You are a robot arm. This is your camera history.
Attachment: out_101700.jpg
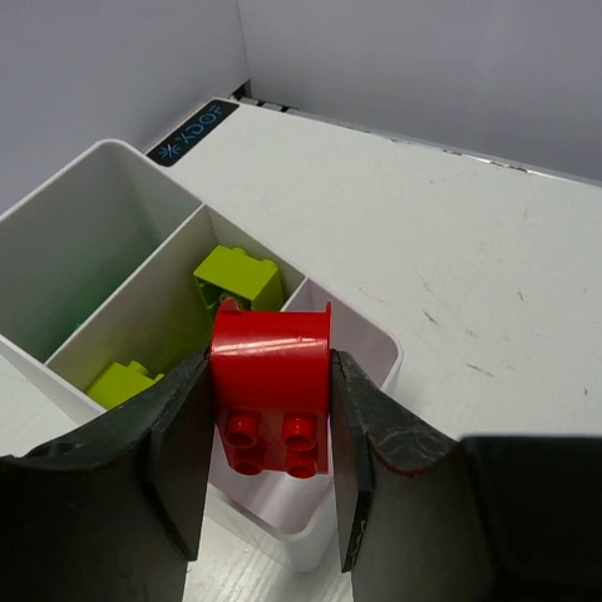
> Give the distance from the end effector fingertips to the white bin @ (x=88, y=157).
About 0.128 m
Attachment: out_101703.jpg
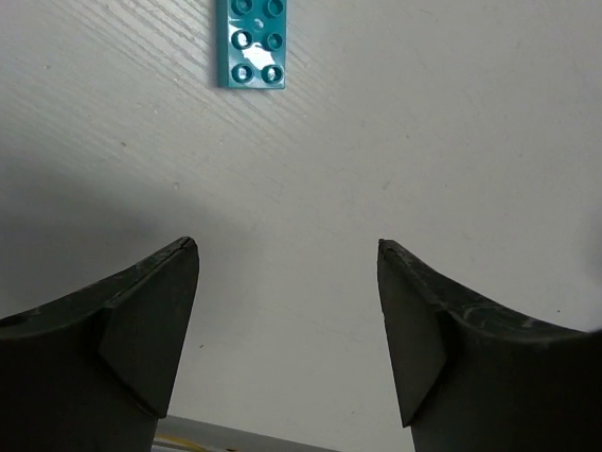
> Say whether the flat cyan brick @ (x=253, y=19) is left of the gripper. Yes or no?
Yes
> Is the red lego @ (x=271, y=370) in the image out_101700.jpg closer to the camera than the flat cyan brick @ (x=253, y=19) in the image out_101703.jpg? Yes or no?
Yes
